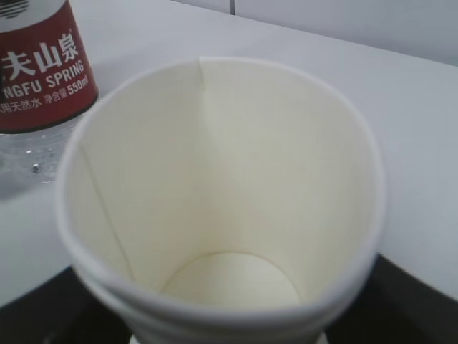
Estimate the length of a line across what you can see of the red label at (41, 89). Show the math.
Actual size ≈ 4.7 cm
Endpoints: (21, 28), (53, 124)
Size in pixels = sqrt((53 - 21)^2 + (124 - 28)^2) = 101 px
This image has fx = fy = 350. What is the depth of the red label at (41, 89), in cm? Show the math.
Distance from the camera = focal length * actual size / size in pixels = 350 * 4.7 / 101 = 16.3 cm
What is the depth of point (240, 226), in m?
0.130
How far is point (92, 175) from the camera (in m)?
0.078
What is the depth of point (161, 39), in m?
0.378
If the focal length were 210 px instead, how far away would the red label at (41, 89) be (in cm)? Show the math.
Distance from the camera = focal length * actual size / size in pixels = 210 * 4.7 / 101 = 9.8 cm
